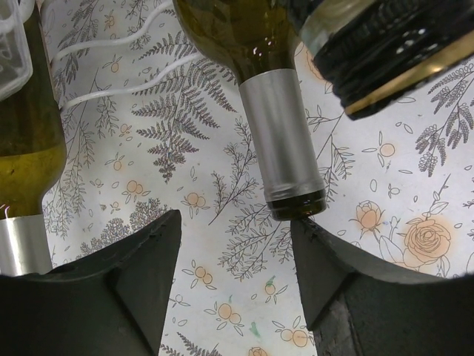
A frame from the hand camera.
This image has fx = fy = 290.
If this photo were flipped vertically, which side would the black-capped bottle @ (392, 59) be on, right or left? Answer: right
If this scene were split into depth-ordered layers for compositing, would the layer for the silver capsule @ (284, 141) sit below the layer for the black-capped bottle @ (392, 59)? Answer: yes
